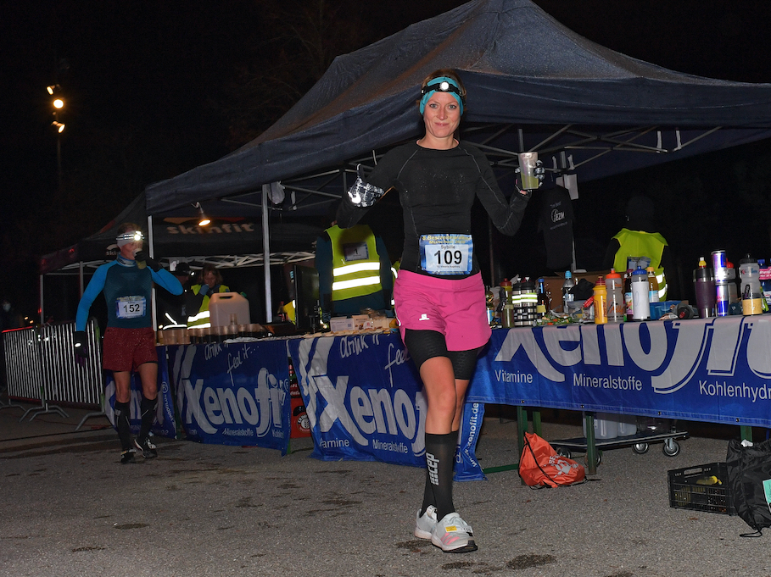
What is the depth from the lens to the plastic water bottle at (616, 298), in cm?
594.1
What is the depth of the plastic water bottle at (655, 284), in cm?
622.1
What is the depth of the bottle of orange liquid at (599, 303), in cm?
593.4
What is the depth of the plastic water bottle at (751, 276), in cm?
517.2
